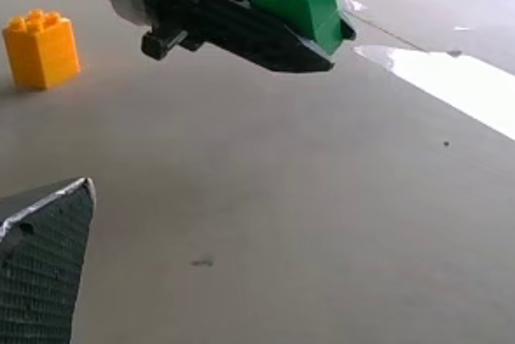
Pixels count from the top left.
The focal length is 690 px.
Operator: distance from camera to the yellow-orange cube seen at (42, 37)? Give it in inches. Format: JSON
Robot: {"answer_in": 16.7}
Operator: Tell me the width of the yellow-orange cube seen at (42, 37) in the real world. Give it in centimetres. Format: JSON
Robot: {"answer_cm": 4.1}
